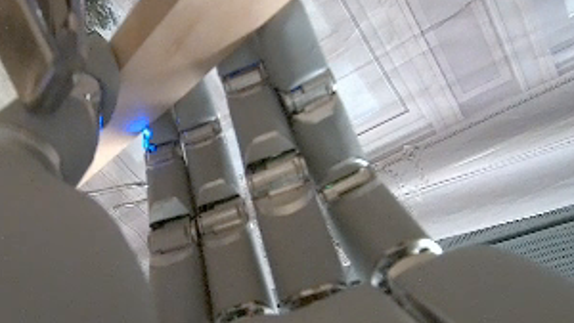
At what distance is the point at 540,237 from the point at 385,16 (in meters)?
1.167

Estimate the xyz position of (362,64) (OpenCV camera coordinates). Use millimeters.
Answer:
(82, -105, 582)

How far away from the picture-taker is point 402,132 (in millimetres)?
648

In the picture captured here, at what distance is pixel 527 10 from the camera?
1.803 feet

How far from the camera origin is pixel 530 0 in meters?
0.543

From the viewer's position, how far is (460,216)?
0.733 metres

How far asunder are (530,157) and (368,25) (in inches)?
10.90

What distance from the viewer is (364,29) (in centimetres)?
55.5

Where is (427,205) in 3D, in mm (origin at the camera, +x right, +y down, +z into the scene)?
(198, 65, 722)

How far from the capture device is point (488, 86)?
609 millimetres

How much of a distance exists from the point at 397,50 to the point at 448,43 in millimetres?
51

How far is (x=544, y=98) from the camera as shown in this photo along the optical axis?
0.617 metres

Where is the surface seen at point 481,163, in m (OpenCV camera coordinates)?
(0.242, 0.008, 0.666)

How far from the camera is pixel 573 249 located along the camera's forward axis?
1424mm

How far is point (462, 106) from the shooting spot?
2.047ft

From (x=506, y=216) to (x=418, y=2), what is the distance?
0.347 m
